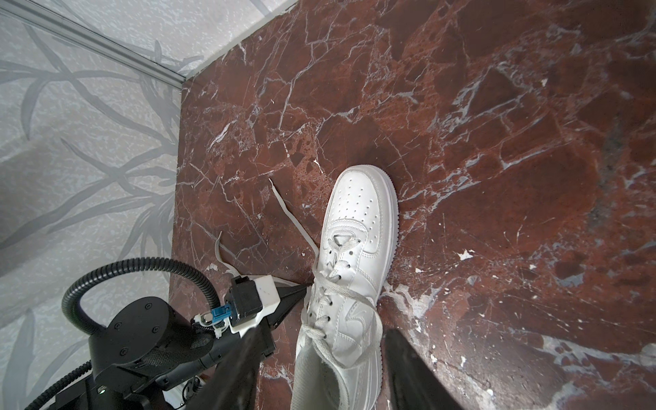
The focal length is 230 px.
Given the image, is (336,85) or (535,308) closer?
(535,308)

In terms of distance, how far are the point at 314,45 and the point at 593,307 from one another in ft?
1.457

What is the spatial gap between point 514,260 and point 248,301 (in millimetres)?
255

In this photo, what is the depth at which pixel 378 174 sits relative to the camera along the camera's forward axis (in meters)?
0.266

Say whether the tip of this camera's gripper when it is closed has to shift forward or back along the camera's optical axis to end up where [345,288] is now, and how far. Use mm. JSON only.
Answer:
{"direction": "forward", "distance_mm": 133}

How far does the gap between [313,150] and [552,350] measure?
0.337 m

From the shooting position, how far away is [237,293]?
22.6 centimetres

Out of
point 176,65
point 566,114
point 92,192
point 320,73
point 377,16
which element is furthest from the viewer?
point 176,65

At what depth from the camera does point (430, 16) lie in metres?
0.275

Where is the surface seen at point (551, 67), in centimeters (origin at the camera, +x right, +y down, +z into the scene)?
(21.1, -11.9, 21.0)

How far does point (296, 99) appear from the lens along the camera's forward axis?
0.398 m

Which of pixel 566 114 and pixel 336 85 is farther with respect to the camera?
pixel 336 85

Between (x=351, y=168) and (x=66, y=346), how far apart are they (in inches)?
30.06

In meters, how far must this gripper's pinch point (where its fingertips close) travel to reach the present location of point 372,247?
0.157

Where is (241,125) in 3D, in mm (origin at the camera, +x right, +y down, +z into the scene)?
(-165, -160, 490)

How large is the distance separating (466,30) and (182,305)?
743 mm

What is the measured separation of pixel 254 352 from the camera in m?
0.086

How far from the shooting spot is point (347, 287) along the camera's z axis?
0.767 feet

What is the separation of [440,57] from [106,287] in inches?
32.99

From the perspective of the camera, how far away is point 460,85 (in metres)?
0.253

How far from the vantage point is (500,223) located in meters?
0.225

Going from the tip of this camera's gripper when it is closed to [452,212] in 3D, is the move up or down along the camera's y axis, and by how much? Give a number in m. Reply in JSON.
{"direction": "up", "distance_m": 0.045}

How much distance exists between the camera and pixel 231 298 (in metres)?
0.227

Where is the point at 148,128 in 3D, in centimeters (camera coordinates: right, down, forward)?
(-49.3, -21.1, 66.4)

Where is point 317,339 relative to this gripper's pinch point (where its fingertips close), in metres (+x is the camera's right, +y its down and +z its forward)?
(-0.001, 0.066, 0.122)

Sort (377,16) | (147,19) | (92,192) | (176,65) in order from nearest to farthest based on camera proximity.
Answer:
1. (377,16)
2. (147,19)
3. (92,192)
4. (176,65)

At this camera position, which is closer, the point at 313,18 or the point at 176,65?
the point at 313,18
